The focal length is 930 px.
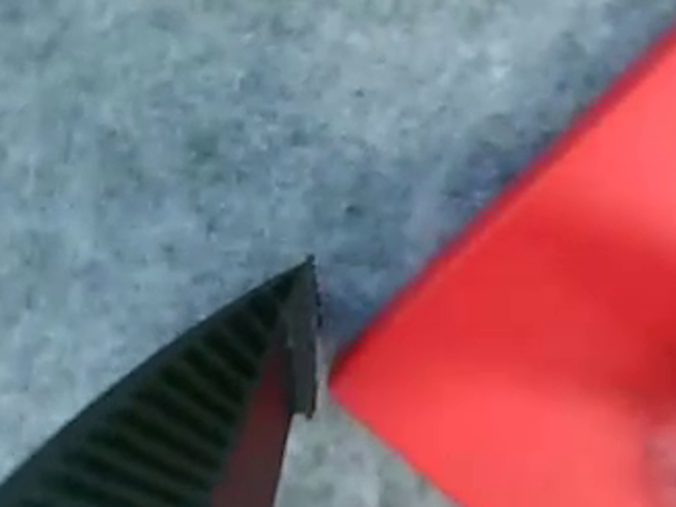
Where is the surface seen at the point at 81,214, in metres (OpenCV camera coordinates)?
(-0.033, -0.005, 0.119)

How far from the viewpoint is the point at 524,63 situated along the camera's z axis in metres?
0.108

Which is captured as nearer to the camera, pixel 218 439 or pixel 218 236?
pixel 218 439

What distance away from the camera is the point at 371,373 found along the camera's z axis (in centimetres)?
11.6

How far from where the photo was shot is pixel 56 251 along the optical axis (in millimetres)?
122

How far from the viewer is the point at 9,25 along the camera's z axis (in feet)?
0.368

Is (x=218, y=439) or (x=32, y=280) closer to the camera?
(x=218, y=439)

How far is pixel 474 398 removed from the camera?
0.379 ft

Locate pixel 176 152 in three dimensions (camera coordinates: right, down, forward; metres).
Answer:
(-0.020, -0.013, 0.115)

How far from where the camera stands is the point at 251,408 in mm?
103

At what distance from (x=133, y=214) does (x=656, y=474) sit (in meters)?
0.072

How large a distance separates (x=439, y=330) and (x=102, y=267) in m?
0.044

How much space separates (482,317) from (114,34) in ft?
0.183

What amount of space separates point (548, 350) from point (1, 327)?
0.233 feet

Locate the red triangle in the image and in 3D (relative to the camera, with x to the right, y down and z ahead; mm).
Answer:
(573,365), at (28, 13, 113)

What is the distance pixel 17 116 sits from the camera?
116 mm

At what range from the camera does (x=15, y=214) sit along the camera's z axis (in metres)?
0.120

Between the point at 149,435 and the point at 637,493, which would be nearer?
the point at 149,435
